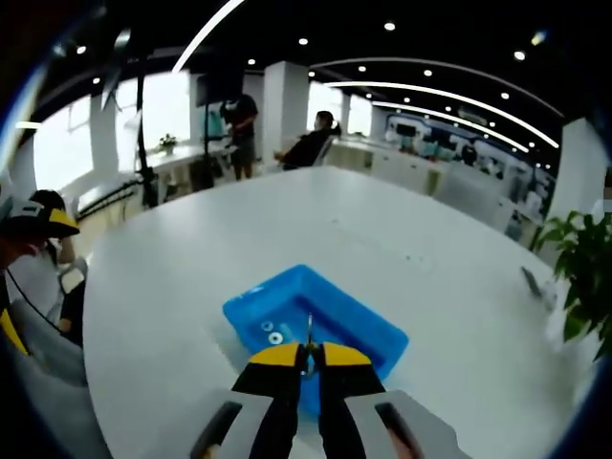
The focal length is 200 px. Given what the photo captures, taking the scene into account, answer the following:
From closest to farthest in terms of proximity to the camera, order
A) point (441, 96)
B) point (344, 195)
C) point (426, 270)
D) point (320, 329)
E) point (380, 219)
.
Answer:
point (320, 329), point (426, 270), point (380, 219), point (344, 195), point (441, 96)

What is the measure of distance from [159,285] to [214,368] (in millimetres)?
188

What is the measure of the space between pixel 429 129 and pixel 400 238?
5.144 metres

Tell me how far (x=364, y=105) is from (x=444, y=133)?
2.380m

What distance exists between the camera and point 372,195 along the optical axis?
0.709 meters

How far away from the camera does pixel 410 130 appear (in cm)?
374.4

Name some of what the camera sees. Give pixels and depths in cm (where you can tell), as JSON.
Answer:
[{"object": "tweezers", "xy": [309, 332]}, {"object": "blue container", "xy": [250, 308], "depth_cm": 23.0}]

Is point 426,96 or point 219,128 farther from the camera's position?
point 426,96

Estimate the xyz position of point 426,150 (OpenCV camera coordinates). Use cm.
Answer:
(280.7, -223.2, 391.0)

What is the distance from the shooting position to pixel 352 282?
324 mm

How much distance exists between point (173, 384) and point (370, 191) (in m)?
0.806

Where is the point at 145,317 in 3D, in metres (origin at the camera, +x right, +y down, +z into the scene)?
(-0.245, 0.112, 0.214)

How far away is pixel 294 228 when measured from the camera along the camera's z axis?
0.461m

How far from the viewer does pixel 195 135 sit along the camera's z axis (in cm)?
304.3

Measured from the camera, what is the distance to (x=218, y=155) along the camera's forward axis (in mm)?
1767

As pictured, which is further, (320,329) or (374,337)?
(320,329)

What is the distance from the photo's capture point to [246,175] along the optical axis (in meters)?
2.545

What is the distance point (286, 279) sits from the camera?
26.0 centimetres
